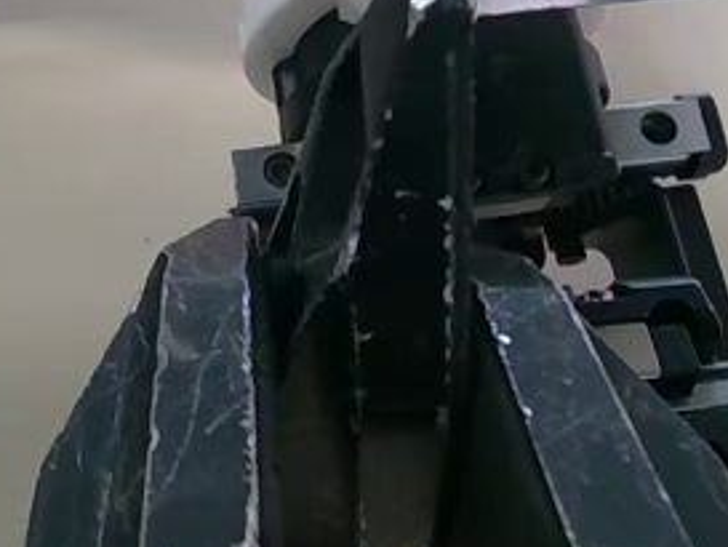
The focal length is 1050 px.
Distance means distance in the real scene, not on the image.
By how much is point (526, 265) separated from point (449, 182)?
1.6 cm

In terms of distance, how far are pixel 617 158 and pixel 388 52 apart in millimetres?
80

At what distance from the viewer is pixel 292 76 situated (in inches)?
6.02

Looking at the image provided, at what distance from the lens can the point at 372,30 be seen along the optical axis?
0.070m

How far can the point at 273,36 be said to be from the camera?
0.156 metres

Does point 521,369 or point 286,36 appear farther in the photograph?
point 286,36

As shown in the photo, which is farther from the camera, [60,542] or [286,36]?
[286,36]

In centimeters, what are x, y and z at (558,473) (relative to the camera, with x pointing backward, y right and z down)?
(-6.6, 1.2, 1.2)

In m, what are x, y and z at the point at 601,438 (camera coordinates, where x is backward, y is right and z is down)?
(-0.069, 0.015, 0.010)

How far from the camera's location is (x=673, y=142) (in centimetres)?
14.6

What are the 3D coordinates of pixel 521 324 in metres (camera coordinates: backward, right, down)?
(-0.077, 0.011, 0.003)

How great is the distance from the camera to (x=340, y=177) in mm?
73

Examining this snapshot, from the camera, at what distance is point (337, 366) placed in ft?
0.249

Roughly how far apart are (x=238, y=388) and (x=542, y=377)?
20mm

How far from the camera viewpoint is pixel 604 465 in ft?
0.219

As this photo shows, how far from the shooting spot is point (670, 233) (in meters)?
0.148

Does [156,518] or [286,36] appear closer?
[156,518]

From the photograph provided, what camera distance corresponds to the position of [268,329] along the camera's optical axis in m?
0.075

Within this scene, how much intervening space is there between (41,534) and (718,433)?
8.4cm

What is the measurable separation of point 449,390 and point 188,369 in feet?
0.062
